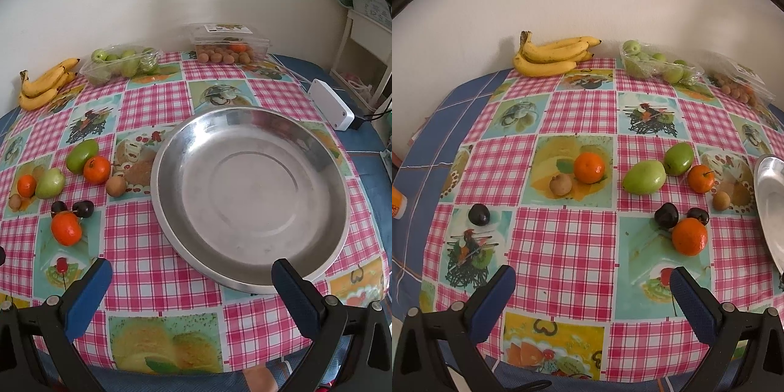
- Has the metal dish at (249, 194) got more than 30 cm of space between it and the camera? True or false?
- false
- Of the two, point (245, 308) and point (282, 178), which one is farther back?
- point (282, 178)
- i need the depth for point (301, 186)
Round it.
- 22 cm
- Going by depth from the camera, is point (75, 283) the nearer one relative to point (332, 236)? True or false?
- true
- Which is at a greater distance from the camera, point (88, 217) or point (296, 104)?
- point (296, 104)
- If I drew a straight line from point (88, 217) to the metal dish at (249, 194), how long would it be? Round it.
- 20 cm
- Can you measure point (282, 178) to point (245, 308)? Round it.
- 16 cm
